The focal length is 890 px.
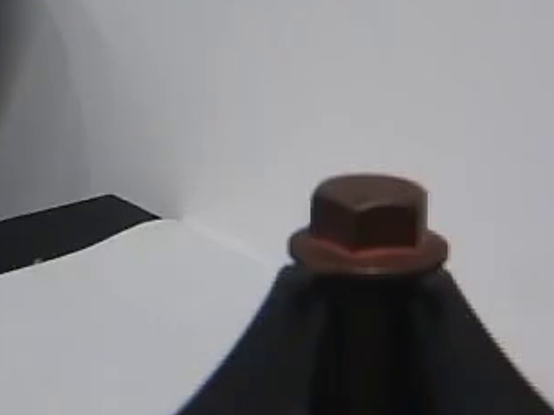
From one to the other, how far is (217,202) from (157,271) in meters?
0.103

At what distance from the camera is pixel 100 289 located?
66.3 centimetres

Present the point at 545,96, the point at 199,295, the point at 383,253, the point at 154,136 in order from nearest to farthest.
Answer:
the point at 383,253, the point at 545,96, the point at 199,295, the point at 154,136

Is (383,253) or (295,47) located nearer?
(383,253)

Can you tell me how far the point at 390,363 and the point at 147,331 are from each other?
1.747 ft

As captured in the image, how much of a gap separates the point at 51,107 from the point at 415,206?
0.809 metres

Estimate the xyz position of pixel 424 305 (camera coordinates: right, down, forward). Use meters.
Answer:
(0.017, 0.011, 0.105)

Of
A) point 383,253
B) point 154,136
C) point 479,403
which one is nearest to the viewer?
point 479,403

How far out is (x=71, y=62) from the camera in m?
0.849

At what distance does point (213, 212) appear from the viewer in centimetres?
79.2

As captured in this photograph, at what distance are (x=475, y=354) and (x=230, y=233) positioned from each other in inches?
27.26

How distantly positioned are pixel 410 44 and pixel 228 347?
25.1cm

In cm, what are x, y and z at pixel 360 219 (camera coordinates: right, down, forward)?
(1.0, 0.1, 10.4)

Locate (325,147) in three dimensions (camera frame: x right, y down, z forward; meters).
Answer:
(0.039, -0.048, 0.710)

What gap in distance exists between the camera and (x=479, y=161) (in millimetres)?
635

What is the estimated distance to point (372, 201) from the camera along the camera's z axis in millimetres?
105

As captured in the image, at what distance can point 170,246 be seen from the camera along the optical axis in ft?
2.469

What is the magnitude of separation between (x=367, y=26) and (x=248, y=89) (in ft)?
0.421

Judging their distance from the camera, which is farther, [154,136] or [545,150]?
[154,136]

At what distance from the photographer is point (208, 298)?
0.684 meters

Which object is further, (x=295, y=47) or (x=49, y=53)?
(x=49, y=53)

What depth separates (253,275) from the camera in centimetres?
73.5

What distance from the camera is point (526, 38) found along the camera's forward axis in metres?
0.589
